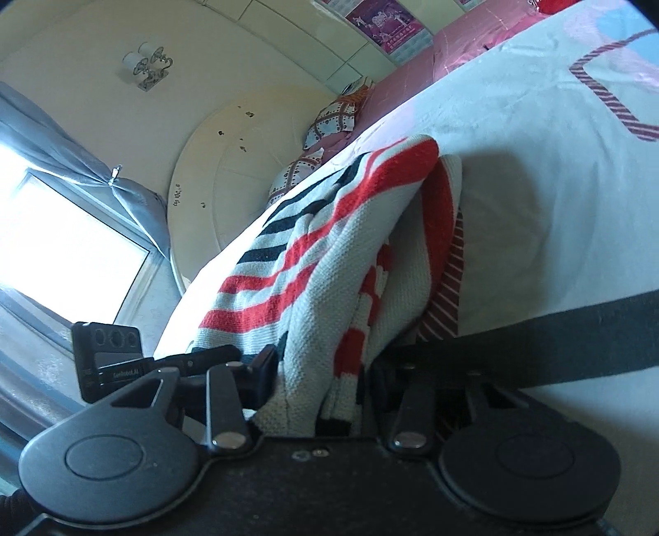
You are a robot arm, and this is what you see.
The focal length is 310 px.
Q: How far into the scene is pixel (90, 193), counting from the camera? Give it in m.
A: Around 1.205 m.
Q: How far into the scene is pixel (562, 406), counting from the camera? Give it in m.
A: Around 0.083 m.
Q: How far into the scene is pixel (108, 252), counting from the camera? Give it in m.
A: Around 1.310 m.
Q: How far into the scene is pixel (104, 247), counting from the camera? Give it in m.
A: Around 1.299 m.
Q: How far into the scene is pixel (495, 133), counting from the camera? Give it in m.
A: Around 0.179 m.
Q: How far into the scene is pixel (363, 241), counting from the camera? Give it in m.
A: Around 0.109 m.
